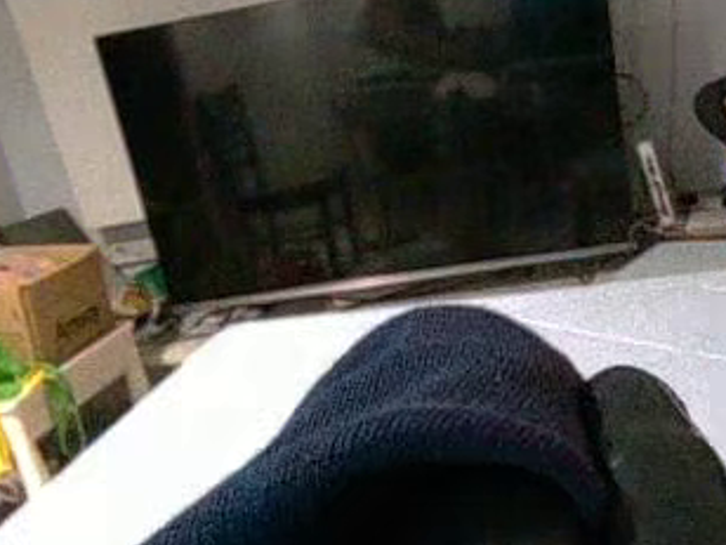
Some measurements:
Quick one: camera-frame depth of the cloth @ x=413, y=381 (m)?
0.078 m

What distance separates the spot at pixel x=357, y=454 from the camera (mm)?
68 mm

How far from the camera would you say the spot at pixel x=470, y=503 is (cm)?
6.7 cm

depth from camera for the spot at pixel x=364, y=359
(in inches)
3.6 in

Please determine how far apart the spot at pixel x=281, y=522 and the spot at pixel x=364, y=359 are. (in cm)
2.5 cm

